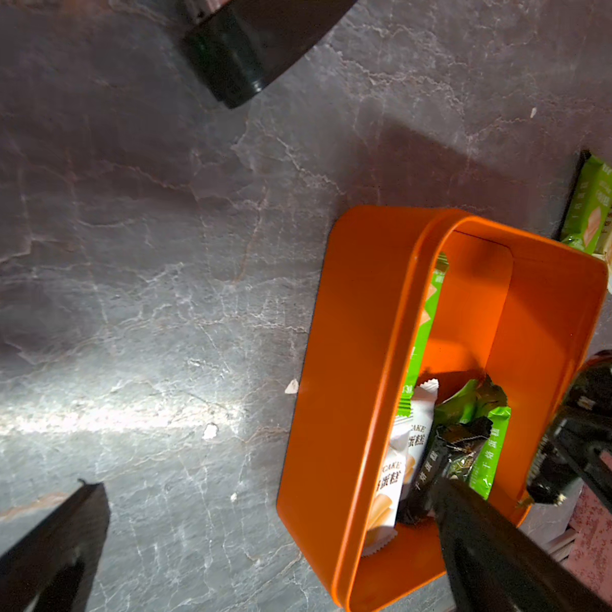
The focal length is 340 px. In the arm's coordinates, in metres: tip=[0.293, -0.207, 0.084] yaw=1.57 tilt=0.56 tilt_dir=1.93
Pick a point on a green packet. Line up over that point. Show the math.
Green packet: pixel (596, 185)
Spot straight below the gripper: (190, 380)
Gap right in the picture ≈ 0.338 m
Gap up in the picture ≈ 0.082 m
Picture right, in the arm's axes = (cos(yaw), sin(yaw)) = (cos(1.57), sin(1.57)) = (0.001, 1.000)
Picture up, in the arm's axes = (-sin(yaw), cos(yaw)) = (-1.000, 0.001)
Move = gap right * picture right + gap up * picture up = 0.338 * (0.001, 1.000) + 0.082 * (-1.000, 0.001) = (-0.082, 0.338) m
Target = tip + move = (0.293, -0.207) + (-0.082, 0.338) = (0.211, 0.131) m
Distance to move = sqrt((-0.082)^2 + 0.338^2) = 0.348 m
Lined up already (within 0.02 m)? 0.348 >= 0.02, so no
